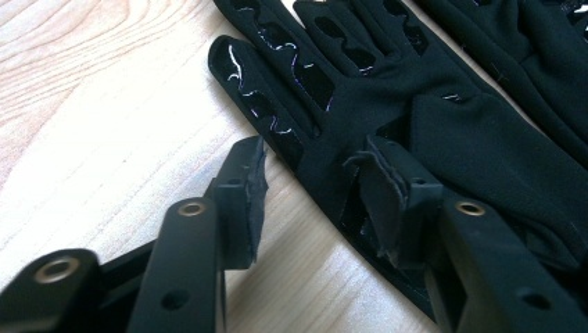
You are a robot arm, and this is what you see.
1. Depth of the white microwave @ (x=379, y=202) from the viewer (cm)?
not visible
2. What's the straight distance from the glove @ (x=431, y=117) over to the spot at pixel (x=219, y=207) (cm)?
9.5
